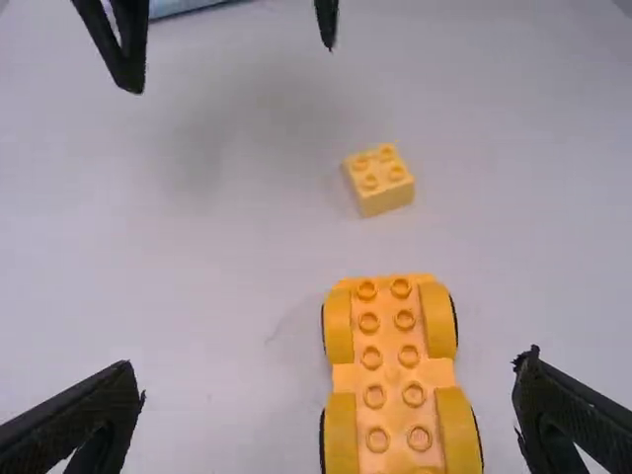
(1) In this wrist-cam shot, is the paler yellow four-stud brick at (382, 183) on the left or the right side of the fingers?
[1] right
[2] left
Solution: 1
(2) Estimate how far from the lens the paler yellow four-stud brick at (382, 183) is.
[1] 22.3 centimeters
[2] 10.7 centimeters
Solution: 1
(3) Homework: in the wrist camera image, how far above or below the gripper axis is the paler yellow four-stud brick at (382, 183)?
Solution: up 0.4 centimeters
